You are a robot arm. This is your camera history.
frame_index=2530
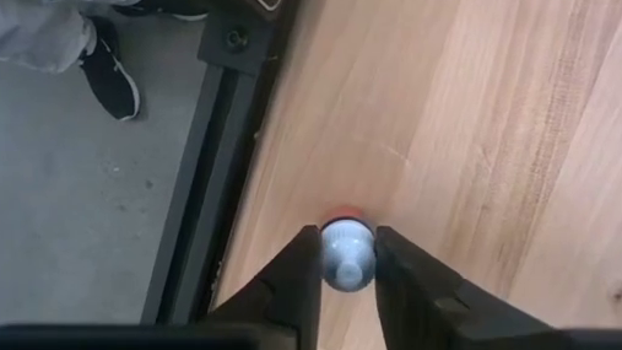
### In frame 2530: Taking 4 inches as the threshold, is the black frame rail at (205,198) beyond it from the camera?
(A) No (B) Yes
B

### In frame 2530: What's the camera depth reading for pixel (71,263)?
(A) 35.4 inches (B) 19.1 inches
A

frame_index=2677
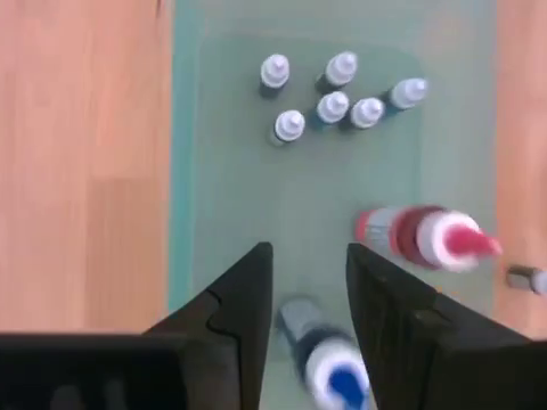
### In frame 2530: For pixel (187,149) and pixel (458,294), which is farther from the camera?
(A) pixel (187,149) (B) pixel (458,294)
A

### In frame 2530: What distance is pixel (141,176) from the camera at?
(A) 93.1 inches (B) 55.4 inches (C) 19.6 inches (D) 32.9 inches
D

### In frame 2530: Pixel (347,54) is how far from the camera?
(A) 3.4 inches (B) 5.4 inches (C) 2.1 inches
B

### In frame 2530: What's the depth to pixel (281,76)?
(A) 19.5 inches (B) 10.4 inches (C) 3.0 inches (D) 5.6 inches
D

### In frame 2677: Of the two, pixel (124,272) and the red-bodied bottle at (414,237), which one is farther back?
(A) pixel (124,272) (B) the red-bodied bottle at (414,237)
A

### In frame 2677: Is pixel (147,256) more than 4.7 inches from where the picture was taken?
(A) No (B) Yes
B

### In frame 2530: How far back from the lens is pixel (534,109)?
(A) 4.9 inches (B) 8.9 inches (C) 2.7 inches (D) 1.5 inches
A

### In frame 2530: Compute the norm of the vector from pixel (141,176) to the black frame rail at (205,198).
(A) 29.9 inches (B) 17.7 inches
A

